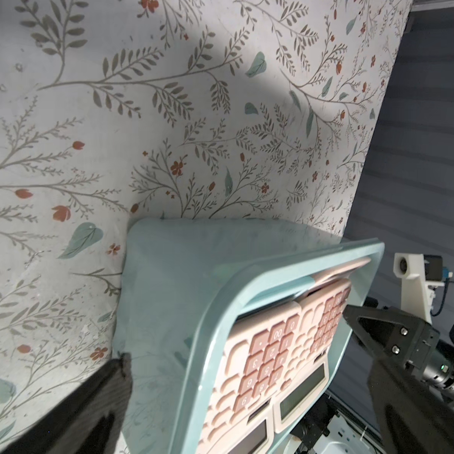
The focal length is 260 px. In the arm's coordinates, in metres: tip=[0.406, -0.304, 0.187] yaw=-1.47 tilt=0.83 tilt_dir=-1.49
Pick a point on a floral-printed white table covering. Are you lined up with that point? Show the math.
Floral-printed white table covering: pixel (132, 109)
Spot straight below the gripper: (87, 225)
Gap right in the picture: about 0.050 m
Gap up in the picture: about 0.073 m
Picture right, in the arm's axes = (cos(yaw), sin(yaw)) = (cos(-1.47), sin(-1.47)) = (0.101, -0.995)
Picture up, in the arm's axes = (-sin(yaw), cos(yaw)) = (0.995, 0.101)
Move = gap right * picture right + gap up * picture up = 0.050 * (0.101, -0.995) + 0.073 * (0.995, 0.101) = (0.078, -0.042) m
New position = tip + move = (0.406, -0.304) + (0.078, -0.042) = (0.484, -0.346) m
Distance to move = sqrt(0.078^2 + (-0.042)^2) = 0.089 m
Lined up (within 0.02 m)? 0.089 >= 0.02, so no
